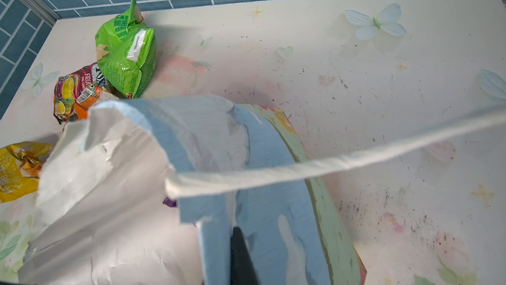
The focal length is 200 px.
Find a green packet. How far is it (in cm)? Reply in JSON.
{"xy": [124, 37], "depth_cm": 42.6}
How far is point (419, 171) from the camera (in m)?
0.308
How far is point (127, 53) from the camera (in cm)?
40.7
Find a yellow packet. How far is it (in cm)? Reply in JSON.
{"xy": [7, 168], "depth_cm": 38.4}
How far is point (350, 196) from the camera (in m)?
0.313
